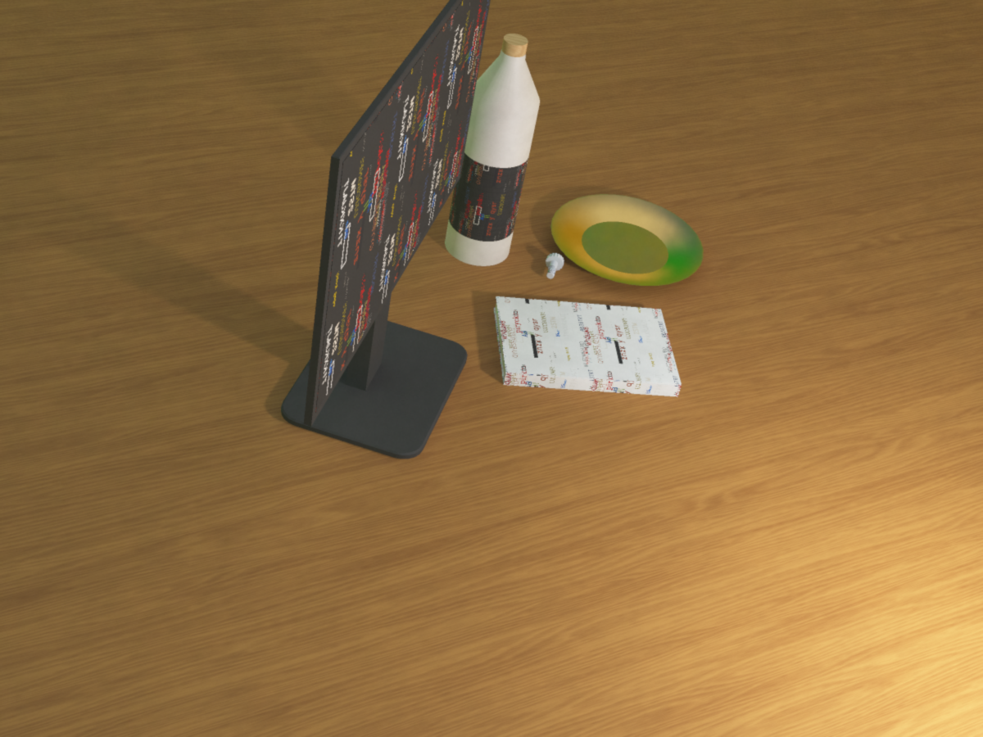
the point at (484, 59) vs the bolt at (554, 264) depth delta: 0.44 metres
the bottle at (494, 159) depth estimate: 1.81 metres
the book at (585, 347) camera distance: 1.79 metres
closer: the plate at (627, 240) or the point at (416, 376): the point at (416, 376)
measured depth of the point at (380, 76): 2.25 metres
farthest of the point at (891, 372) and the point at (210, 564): the point at (891, 372)
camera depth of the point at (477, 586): 1.49 metres
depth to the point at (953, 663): 1.51 metres
